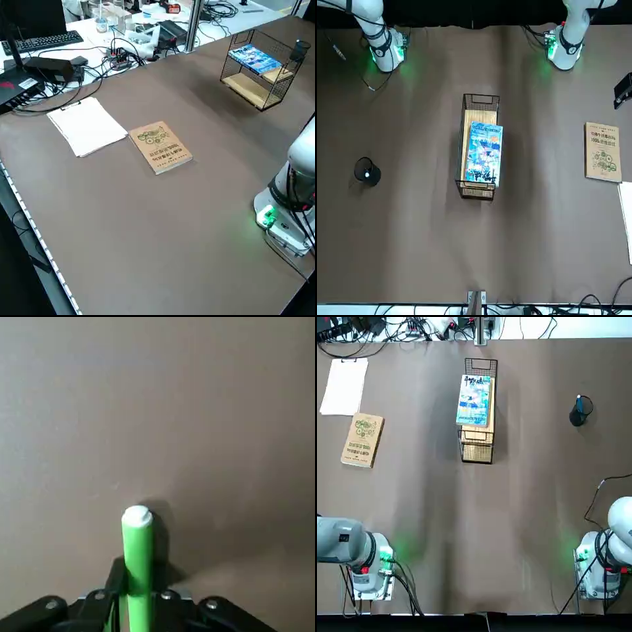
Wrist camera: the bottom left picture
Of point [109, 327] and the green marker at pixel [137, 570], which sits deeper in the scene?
The green marker at pixel [137, 570].
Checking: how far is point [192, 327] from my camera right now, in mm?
110 mm.
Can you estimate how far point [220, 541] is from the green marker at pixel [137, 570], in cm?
4.8 cm.
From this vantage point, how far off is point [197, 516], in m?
0.143 m.
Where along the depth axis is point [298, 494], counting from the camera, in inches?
5.4 in.
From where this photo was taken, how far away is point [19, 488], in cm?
13.7 cm.
